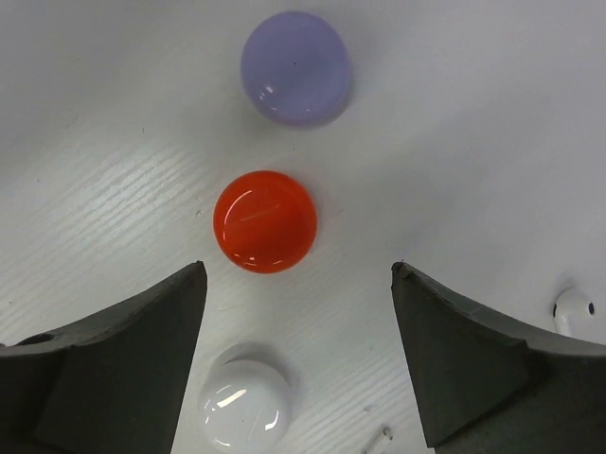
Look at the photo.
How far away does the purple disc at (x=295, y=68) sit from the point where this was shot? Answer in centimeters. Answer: ~16.2 cm
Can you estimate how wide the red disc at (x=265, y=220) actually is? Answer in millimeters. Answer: ~48 mm
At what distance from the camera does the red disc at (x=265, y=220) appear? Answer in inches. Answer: ~6.7 in
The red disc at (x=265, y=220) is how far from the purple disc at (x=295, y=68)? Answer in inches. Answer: ~2.7 in
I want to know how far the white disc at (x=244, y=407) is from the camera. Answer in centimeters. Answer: ~18.9 cm
